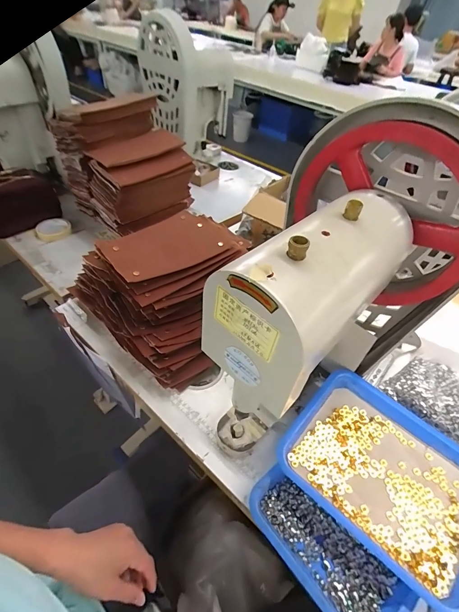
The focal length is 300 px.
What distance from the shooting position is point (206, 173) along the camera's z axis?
1125mm

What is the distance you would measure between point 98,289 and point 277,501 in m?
0.50

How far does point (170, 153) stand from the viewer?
786 mm

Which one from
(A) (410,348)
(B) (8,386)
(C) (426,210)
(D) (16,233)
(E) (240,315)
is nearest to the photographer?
(E) (240,315)

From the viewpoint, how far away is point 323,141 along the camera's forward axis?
40.2 cm

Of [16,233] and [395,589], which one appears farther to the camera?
[16,233]

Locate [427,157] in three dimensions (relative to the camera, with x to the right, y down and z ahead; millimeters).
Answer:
(246, -185, 374)

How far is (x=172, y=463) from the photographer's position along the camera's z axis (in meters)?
0.65

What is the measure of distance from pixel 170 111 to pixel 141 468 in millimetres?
1062

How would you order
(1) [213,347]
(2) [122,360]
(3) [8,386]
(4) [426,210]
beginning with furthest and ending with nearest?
(3) [8,386], (2) [122,360], (4) [426,210], (1) [213,347]

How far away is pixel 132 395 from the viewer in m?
0.57

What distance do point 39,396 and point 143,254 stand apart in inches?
41.60

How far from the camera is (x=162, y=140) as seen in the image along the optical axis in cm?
78.1

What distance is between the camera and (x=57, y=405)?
1.26 m

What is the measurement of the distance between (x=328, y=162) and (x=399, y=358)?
470 millimetres

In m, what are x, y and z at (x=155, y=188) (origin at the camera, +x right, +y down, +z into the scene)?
(-0.193, -0.308, 0.784)

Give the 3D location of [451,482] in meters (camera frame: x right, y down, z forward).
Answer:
(0.341, 0.272, 0.462)

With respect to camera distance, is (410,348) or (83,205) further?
(83,205)

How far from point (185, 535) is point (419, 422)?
679 mm

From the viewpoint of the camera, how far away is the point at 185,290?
0.58 meters

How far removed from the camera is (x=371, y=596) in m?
0.39

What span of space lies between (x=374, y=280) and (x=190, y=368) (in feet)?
1.21

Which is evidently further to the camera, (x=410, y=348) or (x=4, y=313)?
(x=4, y=313)
